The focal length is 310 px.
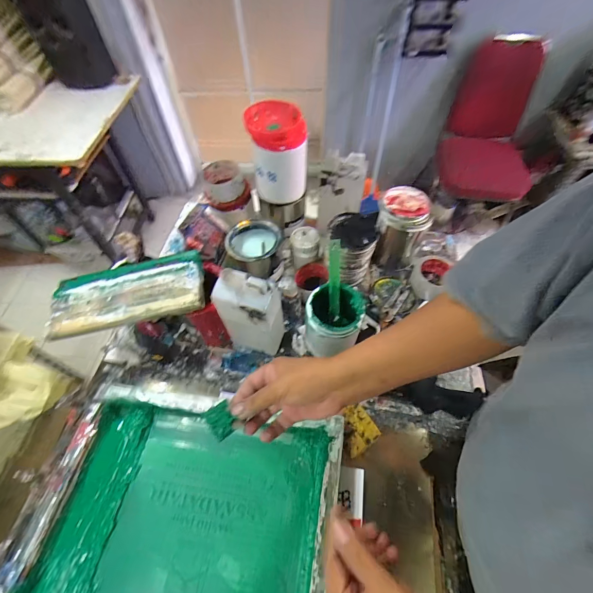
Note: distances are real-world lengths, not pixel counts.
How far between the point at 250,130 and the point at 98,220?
137.0 cm

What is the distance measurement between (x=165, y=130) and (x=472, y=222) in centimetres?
199.9

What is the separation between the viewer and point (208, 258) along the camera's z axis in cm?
62.2

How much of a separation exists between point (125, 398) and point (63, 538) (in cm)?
21.8

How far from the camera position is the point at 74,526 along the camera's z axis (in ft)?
1.669

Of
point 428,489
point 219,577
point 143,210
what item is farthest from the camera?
point 143,210

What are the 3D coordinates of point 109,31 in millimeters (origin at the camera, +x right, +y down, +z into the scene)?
(-810, -1146, 1355)

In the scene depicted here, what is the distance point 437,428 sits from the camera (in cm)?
57.8

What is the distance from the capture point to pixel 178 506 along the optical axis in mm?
511

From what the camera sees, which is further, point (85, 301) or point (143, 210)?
point (143, 210)

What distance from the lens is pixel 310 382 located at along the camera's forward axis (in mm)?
343

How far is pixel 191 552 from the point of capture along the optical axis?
0.478 m

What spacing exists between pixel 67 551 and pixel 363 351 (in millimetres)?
562

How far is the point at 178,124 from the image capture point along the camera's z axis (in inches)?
77.21

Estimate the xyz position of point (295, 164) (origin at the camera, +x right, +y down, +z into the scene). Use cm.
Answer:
(-0.1, -24.7, 58.7)

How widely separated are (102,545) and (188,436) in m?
0.191

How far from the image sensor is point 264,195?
0.655 m

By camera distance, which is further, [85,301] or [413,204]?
[413,204]

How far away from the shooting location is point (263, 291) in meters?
0.470

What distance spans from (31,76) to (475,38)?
2062 millimetres

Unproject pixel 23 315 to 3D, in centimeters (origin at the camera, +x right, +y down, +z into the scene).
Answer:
(-182.4, 12.9, 209.6)

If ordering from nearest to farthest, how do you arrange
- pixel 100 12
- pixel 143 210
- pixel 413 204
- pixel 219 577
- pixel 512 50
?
pixel 219 577
pixel 413 204
pixel 100 12
pixel 512 50
pixel 143 210

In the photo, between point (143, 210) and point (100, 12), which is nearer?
point (100, 12)
